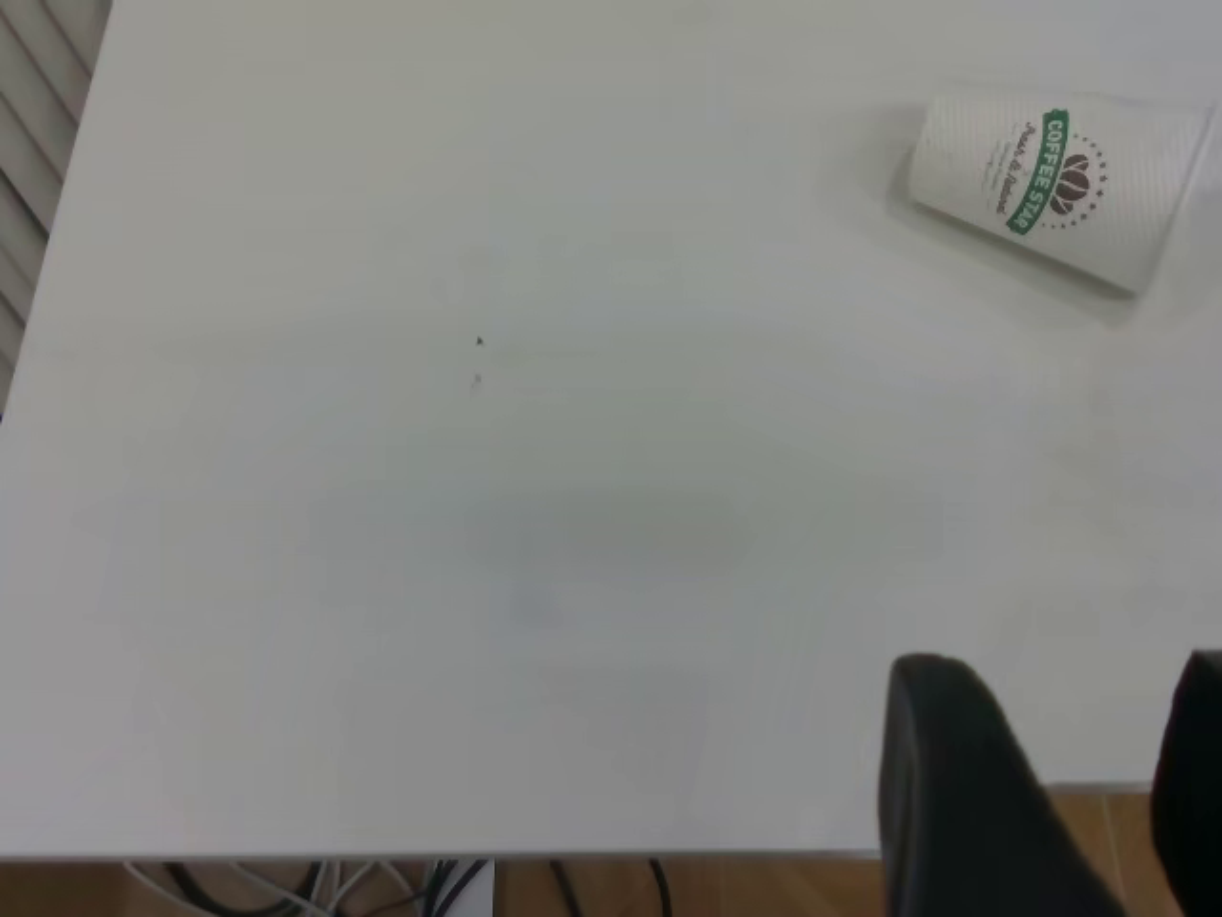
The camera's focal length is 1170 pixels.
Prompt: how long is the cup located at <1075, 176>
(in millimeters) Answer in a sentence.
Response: The longest side of the cup located at <1075, 176> is approximately 126 mm.

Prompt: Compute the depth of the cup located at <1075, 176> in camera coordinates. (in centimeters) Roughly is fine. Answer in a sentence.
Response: The distance from the camera to the cup located at <1075, 176> is 53 cm.

